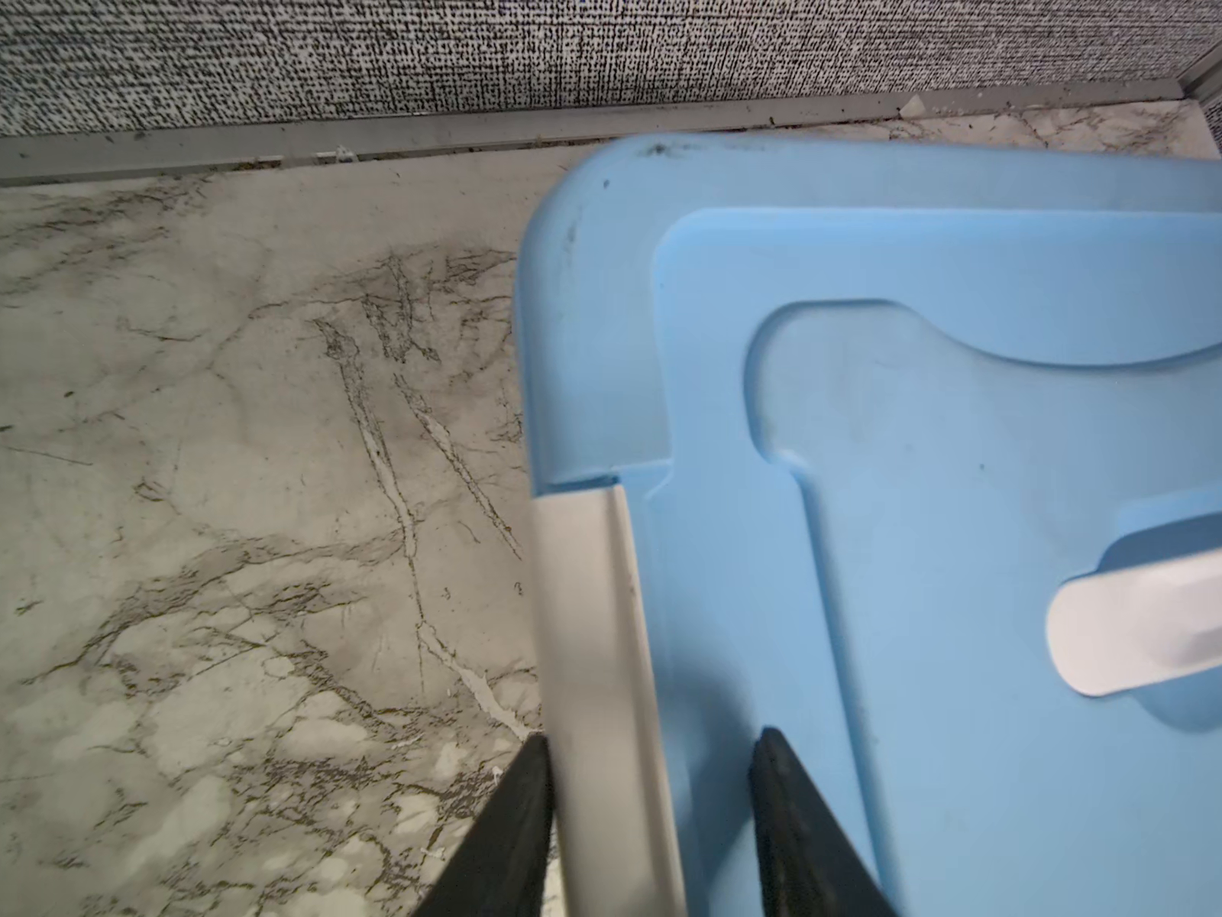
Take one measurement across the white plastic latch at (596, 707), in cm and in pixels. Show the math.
True size ~ 1.9 cm
Edge pixels: (542, 716), (655, 699)
Apparent size = sqrt((655 - 542)**2 + (716 - 699)**2) = 114 px
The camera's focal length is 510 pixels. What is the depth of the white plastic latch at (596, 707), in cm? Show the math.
Depth = focal length * true size / apparent size = 510 * 1.9 / 114 = 8.5 cm
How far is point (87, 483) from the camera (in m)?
0.223
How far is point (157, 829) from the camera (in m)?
0.206
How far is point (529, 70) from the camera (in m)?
0.316
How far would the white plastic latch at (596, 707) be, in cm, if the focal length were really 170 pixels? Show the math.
Depth = focal length * true size / apparent size = 170 * 1.9 / 114 = 2.8 cm
